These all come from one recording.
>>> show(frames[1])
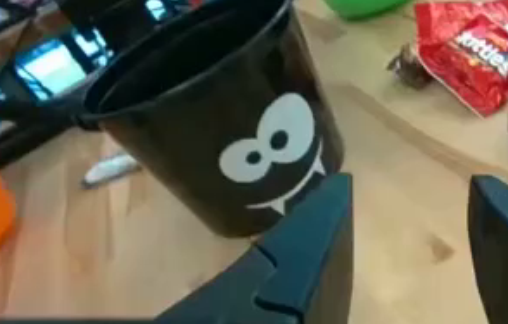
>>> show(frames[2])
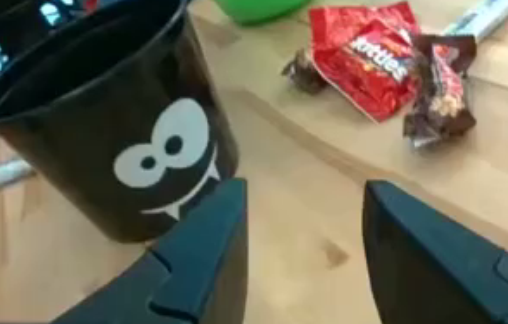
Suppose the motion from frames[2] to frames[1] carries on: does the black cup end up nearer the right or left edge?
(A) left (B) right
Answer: (B)
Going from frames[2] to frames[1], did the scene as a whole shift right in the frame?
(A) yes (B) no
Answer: (A)
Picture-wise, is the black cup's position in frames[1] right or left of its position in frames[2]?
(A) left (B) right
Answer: (B)
